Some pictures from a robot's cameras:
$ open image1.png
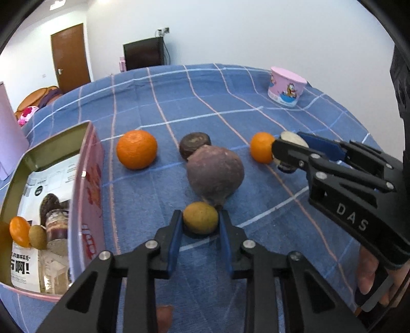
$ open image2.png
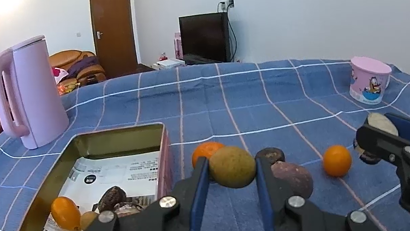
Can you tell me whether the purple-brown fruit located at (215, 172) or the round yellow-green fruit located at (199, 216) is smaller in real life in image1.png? the round yellow-green fruit
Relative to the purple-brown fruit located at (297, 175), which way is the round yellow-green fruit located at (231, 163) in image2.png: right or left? left
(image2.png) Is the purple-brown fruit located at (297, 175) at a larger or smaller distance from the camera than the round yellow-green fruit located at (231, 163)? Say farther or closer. farther
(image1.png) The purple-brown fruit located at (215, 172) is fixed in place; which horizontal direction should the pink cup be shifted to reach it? left
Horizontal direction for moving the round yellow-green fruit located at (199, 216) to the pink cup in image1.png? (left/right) right
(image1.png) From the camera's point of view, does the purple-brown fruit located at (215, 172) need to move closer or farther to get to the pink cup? farther
